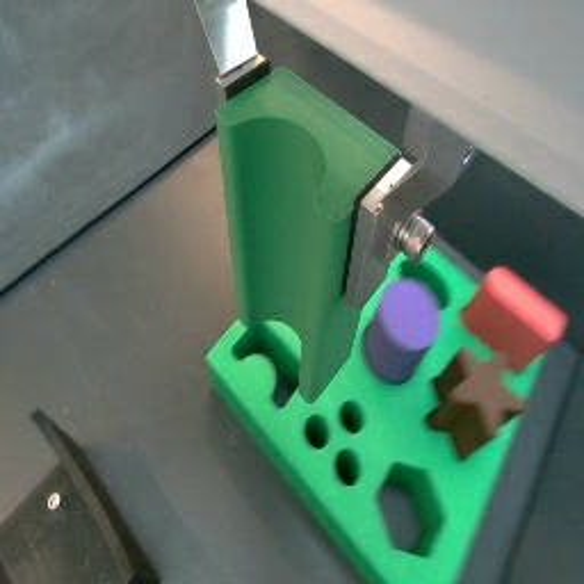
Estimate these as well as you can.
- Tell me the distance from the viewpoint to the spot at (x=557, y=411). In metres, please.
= 0.368
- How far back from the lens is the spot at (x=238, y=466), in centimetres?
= 32.7
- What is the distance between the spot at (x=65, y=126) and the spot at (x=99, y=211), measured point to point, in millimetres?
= 79
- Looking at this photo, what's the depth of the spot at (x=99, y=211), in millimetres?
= 429
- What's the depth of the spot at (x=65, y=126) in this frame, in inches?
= 16.1
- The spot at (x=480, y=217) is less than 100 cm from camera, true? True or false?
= true
